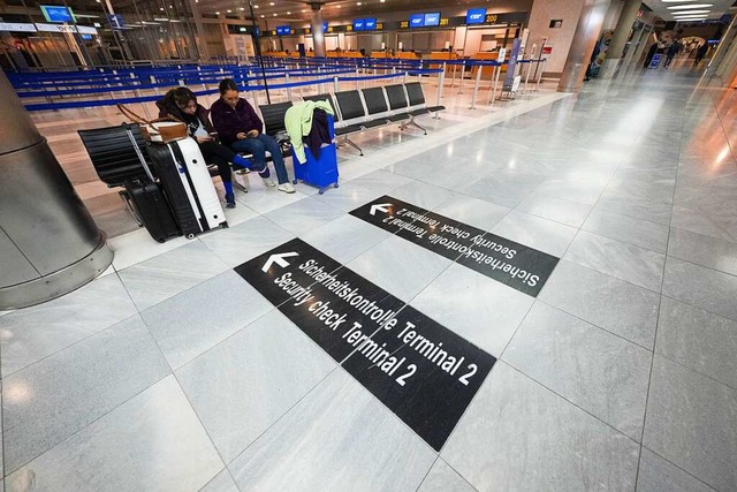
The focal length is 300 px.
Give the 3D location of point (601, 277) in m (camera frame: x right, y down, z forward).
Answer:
(1.80, 0.24, 2.31)

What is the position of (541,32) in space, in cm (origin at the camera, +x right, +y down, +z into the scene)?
(732, -900, 1262)

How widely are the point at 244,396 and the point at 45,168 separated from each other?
6.90 ft

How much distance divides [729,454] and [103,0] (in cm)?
1735

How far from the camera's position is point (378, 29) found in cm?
2181

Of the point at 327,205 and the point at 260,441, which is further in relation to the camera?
the point at 327,205

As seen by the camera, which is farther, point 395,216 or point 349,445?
point 395,216

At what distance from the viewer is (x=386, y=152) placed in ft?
16.5

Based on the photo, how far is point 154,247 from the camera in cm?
271

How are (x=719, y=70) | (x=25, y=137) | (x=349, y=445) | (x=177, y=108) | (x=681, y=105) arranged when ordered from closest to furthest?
(x=349, y=445)
(x=25, y=137)
(x=177, y=108)
(x=681, y=105)
(x=719, y=70)

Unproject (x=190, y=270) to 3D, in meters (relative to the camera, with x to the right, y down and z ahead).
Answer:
(-1.45, 0.20, 2.43)

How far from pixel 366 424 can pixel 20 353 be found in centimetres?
211

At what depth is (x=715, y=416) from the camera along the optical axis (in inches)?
56.7

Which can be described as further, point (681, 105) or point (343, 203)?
point (681, 105)

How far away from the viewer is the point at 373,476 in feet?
4.10

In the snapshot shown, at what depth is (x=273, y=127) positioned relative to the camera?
411 centimetres

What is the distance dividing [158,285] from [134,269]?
1.22 ft

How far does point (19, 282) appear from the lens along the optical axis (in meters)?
2.03

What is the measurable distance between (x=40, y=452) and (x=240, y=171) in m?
3.04

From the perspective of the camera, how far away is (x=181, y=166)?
8.28 feet

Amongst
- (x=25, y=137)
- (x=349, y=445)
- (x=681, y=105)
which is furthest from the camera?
(x=681, y=105)

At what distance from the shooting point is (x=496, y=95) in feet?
35.4

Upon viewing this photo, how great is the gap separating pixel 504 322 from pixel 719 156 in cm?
597
